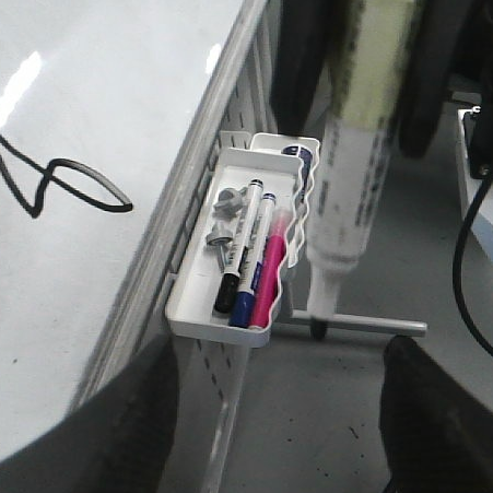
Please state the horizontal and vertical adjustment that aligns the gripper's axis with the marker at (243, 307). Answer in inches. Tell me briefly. Move the gripper 1.1 in left and 5.8 in down.
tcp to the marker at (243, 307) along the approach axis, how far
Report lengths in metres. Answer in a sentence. Depth-wise, along the approach, the marker at (243, 307) lies in front of the fingers by 0.286 m.
